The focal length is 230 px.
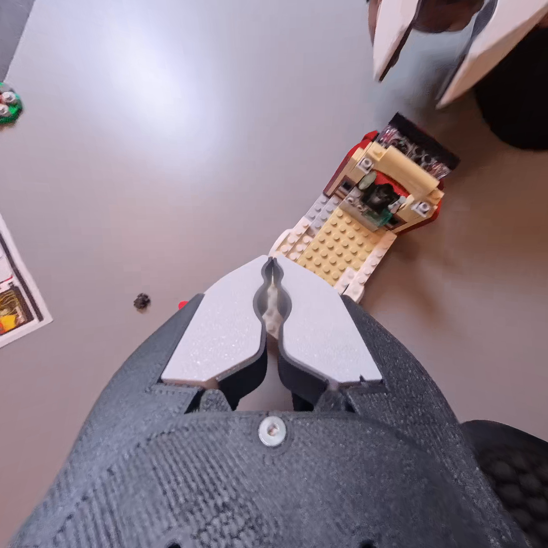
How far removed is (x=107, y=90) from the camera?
0.609 feet

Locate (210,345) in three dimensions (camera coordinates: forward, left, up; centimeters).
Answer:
(7.3, 2.0, -2.3)

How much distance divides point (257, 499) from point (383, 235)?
152mm

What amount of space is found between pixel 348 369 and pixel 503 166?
0.27 meters

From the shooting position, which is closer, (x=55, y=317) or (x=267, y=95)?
(x=55, y=317)

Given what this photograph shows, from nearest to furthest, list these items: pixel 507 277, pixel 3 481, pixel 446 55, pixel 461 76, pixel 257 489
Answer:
pixel 257 489 → pixel 461 76 → pixel 3 481 → pixel 507 277 → pixel 446 55

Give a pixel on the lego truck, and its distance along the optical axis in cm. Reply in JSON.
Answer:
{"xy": [356, 225], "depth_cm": 16.5}

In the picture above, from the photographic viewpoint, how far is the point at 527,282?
20.1cm

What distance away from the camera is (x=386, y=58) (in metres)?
0.12

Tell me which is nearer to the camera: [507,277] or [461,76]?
[461,76]

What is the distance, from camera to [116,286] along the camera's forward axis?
0.555ft

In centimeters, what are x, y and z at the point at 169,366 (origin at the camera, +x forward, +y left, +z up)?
(6.7, 3.1, -2.7)

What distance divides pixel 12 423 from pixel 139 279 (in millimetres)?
121

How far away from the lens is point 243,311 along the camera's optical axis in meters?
0.09

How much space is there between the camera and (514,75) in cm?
20.4

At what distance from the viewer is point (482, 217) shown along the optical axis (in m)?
0.20

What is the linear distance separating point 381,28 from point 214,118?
128 mm

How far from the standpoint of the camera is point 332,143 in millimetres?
200
